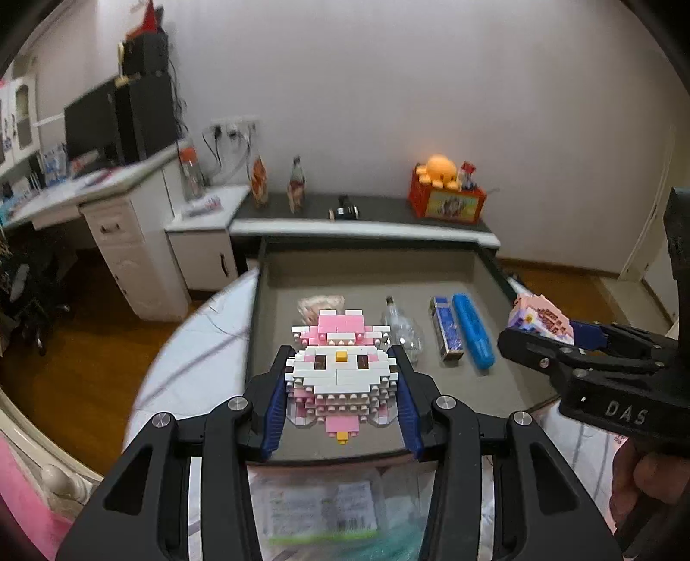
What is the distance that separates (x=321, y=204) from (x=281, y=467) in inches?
44.49

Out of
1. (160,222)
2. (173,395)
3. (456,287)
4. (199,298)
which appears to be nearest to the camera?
(173,395)

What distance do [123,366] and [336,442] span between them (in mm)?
1251

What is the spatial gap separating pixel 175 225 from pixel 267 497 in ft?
3.662

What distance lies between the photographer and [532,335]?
0.375 feet

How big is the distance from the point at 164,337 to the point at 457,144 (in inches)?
66.96

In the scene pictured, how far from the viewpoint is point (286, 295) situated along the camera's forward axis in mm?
311

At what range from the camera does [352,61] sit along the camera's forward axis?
837mm

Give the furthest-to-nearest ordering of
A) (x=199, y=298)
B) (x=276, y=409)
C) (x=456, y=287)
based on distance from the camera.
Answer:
(x=199, y=298) > (x=456, y=287) > (x=276, y=409)

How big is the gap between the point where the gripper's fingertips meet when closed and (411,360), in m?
0.139

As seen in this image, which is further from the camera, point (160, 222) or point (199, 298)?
point (199, 298)

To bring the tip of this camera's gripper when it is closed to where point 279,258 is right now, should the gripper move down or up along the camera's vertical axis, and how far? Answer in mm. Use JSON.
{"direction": "up", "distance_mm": 65}

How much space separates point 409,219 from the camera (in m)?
1.117

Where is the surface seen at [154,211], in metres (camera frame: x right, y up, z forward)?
(-0.737, 0.290, 0.850)

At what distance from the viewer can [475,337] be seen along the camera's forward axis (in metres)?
0.259

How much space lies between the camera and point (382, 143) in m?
1.110

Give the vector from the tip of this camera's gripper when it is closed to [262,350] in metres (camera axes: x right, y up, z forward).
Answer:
(-0.067, -0.023, 0.093)

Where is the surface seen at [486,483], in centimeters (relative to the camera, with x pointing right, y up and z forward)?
(13.0, -17.5, 15.7)

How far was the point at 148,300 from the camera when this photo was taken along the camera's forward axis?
3.337 ft

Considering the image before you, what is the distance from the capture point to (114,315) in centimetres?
109.3

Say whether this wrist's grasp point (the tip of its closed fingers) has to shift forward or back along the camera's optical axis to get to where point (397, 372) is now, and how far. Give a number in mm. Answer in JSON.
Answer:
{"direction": "back", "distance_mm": 34}

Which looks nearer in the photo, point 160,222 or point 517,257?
point 160,222

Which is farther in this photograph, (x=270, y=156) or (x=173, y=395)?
(x=270, y=156)

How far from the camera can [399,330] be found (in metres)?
0.250

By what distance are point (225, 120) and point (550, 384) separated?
138.9cm

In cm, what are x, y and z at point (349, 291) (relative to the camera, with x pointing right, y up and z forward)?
(1.4, -0.9, 32.0)
